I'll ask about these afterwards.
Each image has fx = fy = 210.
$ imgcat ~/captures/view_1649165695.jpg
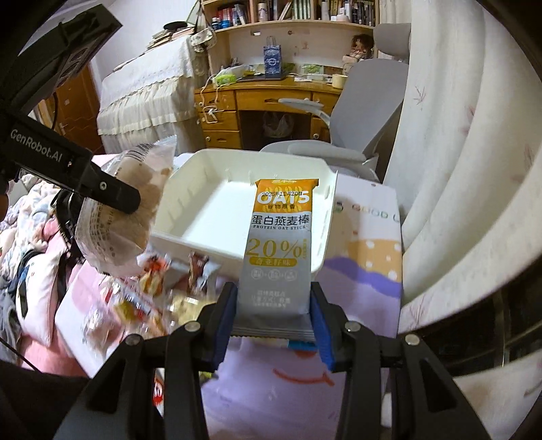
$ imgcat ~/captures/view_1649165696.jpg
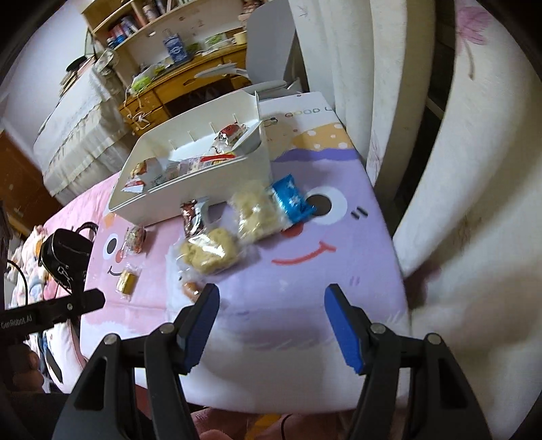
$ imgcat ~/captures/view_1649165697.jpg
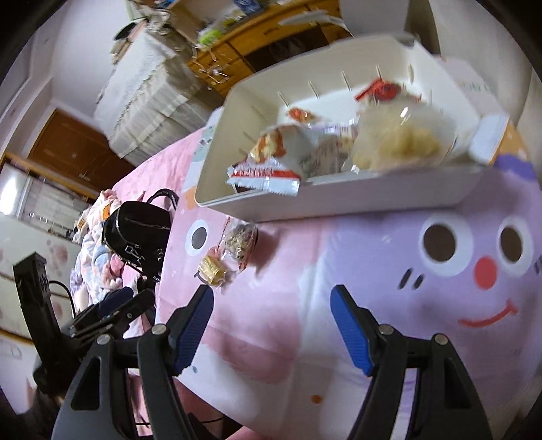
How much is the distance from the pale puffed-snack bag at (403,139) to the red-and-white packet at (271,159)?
10.9 cm
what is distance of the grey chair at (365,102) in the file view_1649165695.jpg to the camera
61.0 cm
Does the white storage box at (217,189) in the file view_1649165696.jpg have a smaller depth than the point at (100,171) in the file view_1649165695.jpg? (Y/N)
N
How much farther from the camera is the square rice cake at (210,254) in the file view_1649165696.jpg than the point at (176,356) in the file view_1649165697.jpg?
20.5 cm
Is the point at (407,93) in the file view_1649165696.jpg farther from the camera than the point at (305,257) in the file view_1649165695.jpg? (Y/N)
Y
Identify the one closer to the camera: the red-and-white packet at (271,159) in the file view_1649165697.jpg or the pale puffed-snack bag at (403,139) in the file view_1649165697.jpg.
The pale puffed-snack bag
